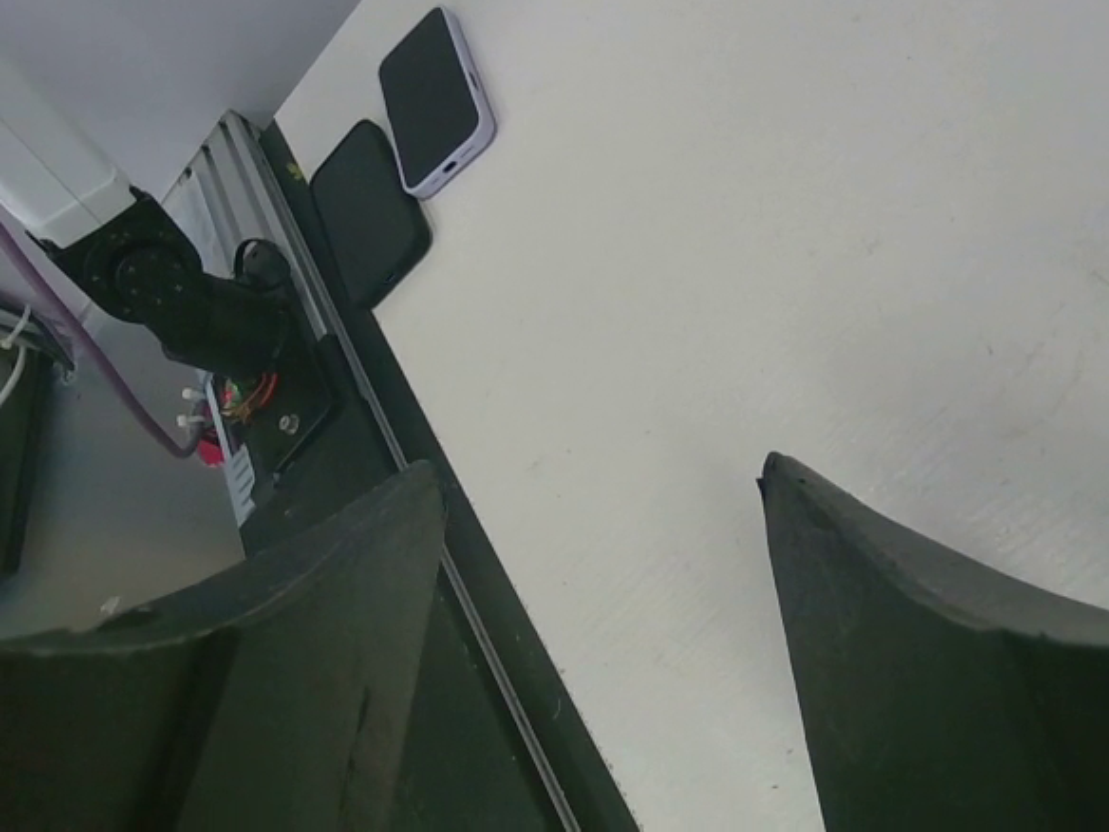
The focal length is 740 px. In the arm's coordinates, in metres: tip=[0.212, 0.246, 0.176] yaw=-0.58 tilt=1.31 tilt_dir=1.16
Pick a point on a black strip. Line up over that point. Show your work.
Black strip: at (589, 785)
Spot straight below the gripper: (844, 568)
Gap right in the image ~ -0.120 m
Gap up in the image ~ -0.081 m
Image right, in the arm's axes = (cos(yaw), sin(yaw)) = (cos(-0.58), sin(-0.58)) = (0.836, -0.548)
Image up, in the arm's axes = (-sin(yaw), cos(yaw)) = (0.548, 0.836)
Move = gap right * image right + gap up * image up = -0.120 * (0.836, -0.548) + (-0.081) * (0.548, 0.836) = (-0.145, -0.002) m
Goal = tip + move = (0.212, 0.246) + (-0.145, -0.002) = (0.067, 0.244) m
Distance to move = sqrt((-0.145)**2 + (-0.002)**2) = 0.145 m
Lined up to begin with (within 0.02 m)? 0.145 >= 0.02, so no
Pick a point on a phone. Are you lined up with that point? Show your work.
Phone: at (441, 118)
Spot straight below the gripper: (844, 568)
Gap right in the image ~ -0.224 m
Gap up in the image ~ 0.306 m
Image right, in the arm's axes = (cos(yaw), sin(yaw)) = (cos(-0.58), sin(-0.58)) = (0.836, -0.548)
Image up, in the arm's axes = (-sin(yaw), cos(yaw)) = (0.548, 0.836)
Move = gap right * image right + gap up * image up = -0.224 * (0.836, -0.548) + 0.306 * (0.548, 0.836) = (-0.020, 0.379) m
Goal = tip + move = (0.212, 0.246) + (-0.020, 0.379) = (0.192, 0.625) m
Distance to move = sqrt((-0.020)**2 + 0.379**2) = 0.380 m
Lined up (within 0.02 m)? 0.380 >= 0.02, so no
